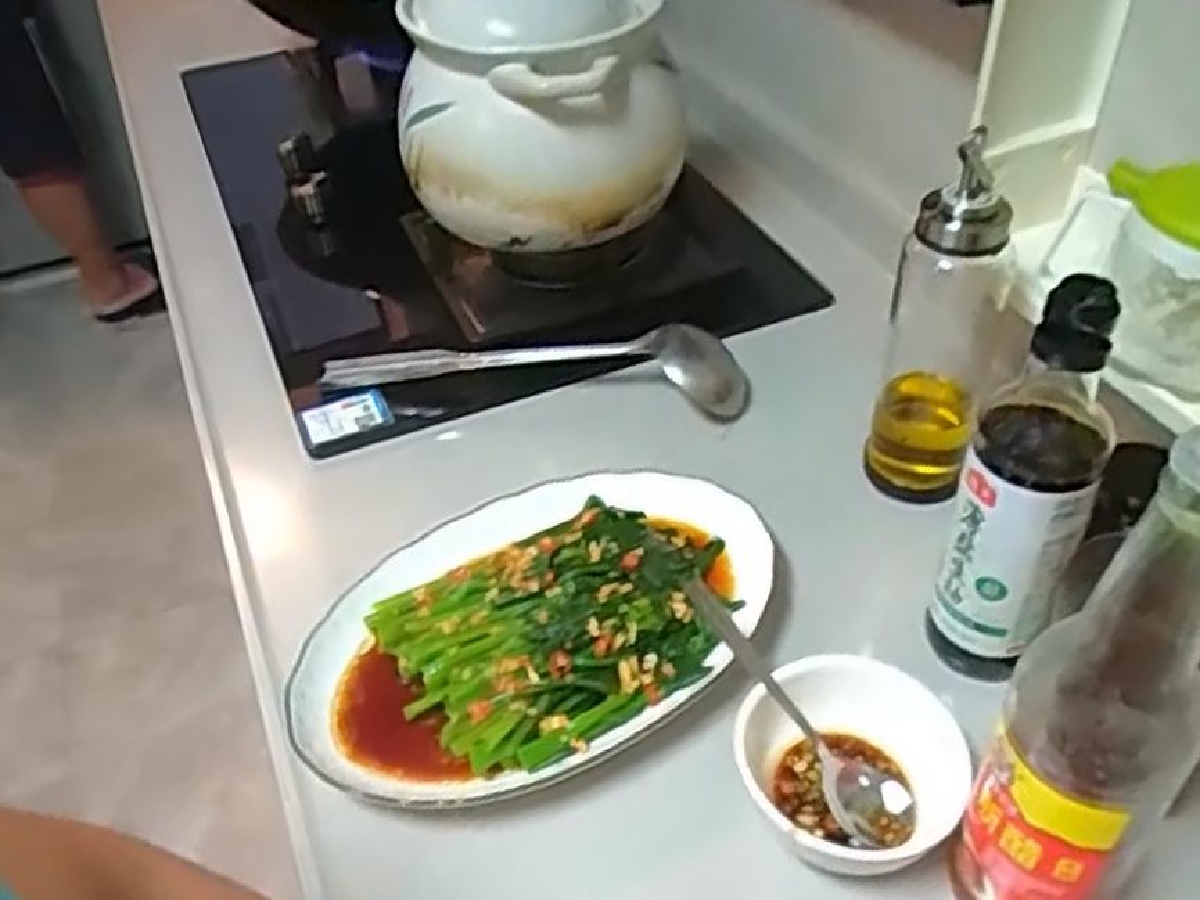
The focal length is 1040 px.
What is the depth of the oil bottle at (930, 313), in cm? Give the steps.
Edges: (983, 124), (900, 500)
True size parallel to the image plane ≈ 23.9 cm
Size in pixels = √((983 - 900)² + (500 - 124)²) = 385 px
Distance = focal length · true size / size in pixels = 1040 · 23.9 / 385 = 64.6 cm
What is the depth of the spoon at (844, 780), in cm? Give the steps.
Edges: (682, 585), (914, 821)
True size parallel to the image plane ≈ 18.2 cm
Size in pixels = √((914 - 682)² + (821 - 585)²) = 331 px
Distance = focal length · true size / size in pixels = 1040 · 18.2 / 331 = 57.2 cm
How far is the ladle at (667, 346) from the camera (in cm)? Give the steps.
Edges: (324, 363), (748, 399)
True size parallel to the image plane ≈ 32.5 cm
Size in pixels = √((748 - 324)² + (399 - 363)²) = 426 px
Distance = focal length · true size / size in pixels = 1040 · 32.5 / 426 = 79.3 cm
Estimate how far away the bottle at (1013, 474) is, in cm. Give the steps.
Edges: (1104, 278), (968, 673)
True size parallel to the image plane ≈ 21.2 cm
Size in pixels = √((1104 - 968)² + (673 - 278)²) = 418 px
Distance = focal length · true size / size in pixels = 1040 · 21.2 / 418 = 52.7 cm
